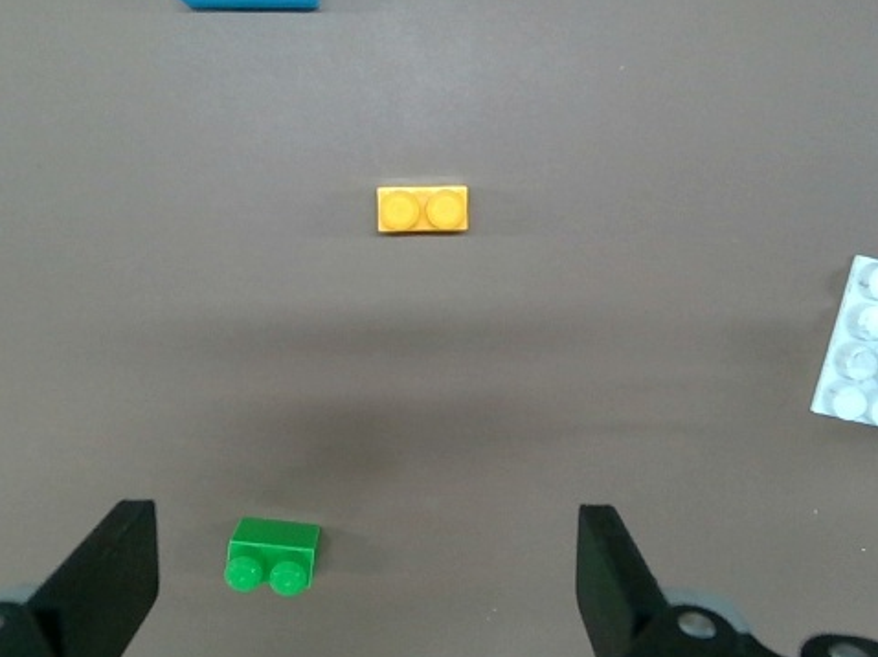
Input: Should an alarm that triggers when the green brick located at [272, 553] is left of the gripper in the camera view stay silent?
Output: no
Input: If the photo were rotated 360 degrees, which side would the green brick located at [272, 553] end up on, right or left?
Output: left
